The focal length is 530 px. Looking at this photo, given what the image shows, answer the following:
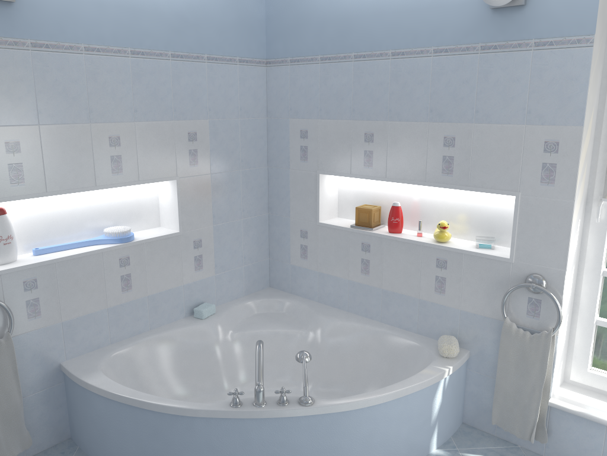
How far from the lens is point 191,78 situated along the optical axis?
10.1 feet

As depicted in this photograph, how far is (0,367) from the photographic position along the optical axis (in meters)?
2.46

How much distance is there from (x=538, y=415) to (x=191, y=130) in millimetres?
2431

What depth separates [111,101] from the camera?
108 inches

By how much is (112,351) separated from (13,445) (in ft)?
2.03

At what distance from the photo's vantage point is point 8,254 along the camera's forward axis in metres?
2.54

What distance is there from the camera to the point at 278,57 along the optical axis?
11.3ft

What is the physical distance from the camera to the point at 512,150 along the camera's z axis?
2543 mm

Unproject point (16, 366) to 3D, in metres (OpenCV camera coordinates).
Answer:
(-1.37, 0.66, 2.51)

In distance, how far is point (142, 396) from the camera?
7.99ft

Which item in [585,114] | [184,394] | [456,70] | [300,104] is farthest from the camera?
[300,104]

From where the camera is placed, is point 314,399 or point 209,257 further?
point 209,257

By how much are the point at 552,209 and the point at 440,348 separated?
0.91m

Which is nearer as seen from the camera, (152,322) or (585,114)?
(585,114)

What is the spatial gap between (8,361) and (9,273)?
0.41 meters

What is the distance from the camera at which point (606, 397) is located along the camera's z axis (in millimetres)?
2631

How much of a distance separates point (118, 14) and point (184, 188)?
100cm

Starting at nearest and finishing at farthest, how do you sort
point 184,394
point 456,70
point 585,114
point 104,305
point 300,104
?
point 585,114 < point 456,70 < point 104,305 < point 184,394 < point 300,104

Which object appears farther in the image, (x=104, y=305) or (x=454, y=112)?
(x=104, y=305)

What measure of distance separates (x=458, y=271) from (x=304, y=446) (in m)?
1.21

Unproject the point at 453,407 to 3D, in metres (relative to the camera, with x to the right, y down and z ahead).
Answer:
(0.81, 0.97, 2.83)

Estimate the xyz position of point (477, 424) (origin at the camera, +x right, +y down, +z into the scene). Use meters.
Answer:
(0.97, 1.09, 2.93)

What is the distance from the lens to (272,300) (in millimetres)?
3654
